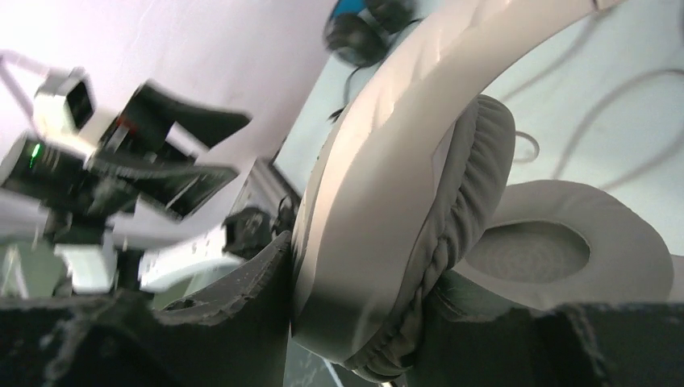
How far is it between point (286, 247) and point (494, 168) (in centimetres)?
7.2

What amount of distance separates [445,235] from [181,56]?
2.431 ft

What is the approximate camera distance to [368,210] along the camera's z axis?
9.0cm

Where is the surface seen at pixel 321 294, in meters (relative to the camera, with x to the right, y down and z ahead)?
(-0.007, 0.029, 0.101)

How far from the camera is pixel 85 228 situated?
415mm

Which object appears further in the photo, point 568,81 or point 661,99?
point 568,81

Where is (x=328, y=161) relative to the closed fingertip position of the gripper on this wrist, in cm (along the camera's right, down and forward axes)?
(-0.4, -2.7, -5.5)

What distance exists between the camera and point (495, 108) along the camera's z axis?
105 mm

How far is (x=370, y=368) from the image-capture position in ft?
0.36

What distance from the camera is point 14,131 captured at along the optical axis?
618 millimetres

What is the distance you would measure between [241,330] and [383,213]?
1.70 inches

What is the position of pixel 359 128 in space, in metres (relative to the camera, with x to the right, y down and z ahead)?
(0.004, -0.017, 0.088)

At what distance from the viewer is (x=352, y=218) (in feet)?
0.30

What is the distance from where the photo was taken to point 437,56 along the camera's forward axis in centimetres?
7.9

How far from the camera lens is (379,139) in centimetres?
8.5

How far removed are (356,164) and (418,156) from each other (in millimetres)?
15

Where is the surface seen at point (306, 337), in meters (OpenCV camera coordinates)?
(-0.012, 0.046, 0.110)

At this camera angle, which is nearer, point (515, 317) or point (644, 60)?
point (515, 317)

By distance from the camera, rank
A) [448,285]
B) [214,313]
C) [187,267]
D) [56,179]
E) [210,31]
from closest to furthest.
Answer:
[214,313] < [448,285] < [56,179] < [187,267] < [210,31]

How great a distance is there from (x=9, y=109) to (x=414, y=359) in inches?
31.62

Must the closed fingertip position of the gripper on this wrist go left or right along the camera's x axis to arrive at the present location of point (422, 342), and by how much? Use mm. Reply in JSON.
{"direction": "right", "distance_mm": 21}

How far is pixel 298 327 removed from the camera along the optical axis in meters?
0.11

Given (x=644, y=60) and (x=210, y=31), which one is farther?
(x=210, y=31)

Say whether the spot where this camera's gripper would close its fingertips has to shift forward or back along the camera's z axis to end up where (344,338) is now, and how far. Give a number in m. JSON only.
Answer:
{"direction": "back", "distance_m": 0.045}

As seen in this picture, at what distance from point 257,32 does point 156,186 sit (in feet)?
1.69

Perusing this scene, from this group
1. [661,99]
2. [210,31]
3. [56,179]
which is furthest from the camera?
[210,31]

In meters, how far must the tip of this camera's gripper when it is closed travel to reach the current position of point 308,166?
0.58
